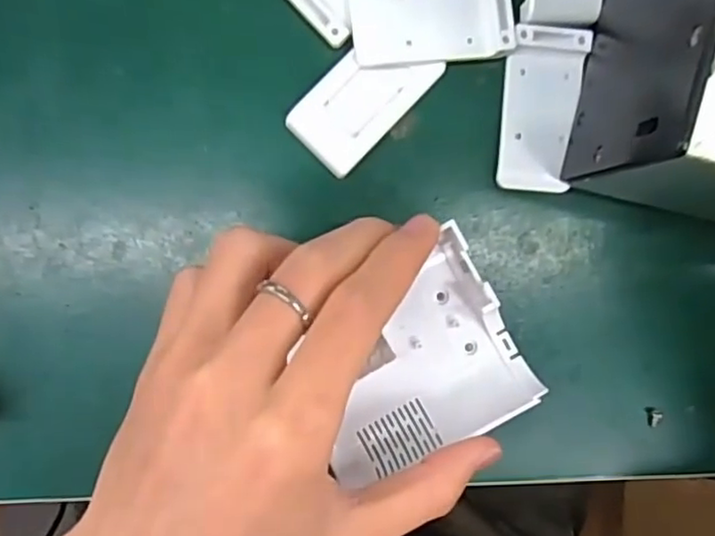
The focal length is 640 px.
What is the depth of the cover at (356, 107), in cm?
22.3
